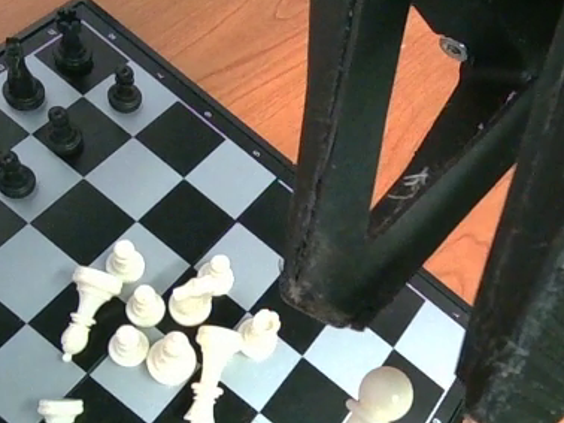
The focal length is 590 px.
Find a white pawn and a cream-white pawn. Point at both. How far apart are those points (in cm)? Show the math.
White pawn: at (127, 346), depth ≈ 22.5 cm
Cream-white pawn: at (124, 262), depth ≈ 23.8 cm
Difference in the image plane ≈ 3.3 cm
Depth difference = 23.8 - 22.5 = 1.3 cm
Total distance = √(difference in the image plane² + depth difference²) = √(3.3² + 1.3²) = 3.5 cm
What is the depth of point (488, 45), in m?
0.11
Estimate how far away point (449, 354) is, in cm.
28.2
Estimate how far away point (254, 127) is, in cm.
31.7
